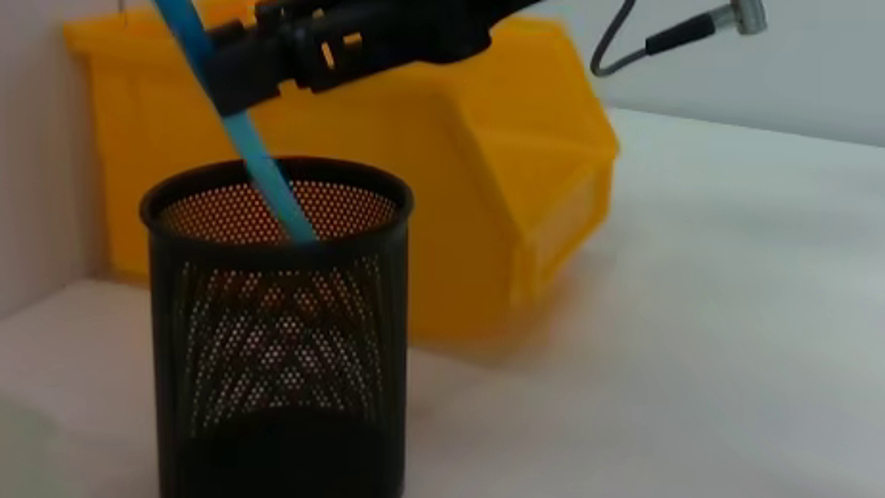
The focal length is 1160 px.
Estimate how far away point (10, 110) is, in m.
0.491
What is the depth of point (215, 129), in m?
0.500
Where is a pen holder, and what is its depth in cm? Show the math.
Pixel: (276, 380)
Endpoints: (154, 360), (407, 360)
Size in the image = 407 - 154 = 253 px
Actual size ~ 7.6 cm
Distance = focal length * actual size / size in the image = 1160 * 7.6 / 253 = 34.8 cm
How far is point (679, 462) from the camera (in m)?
0.422
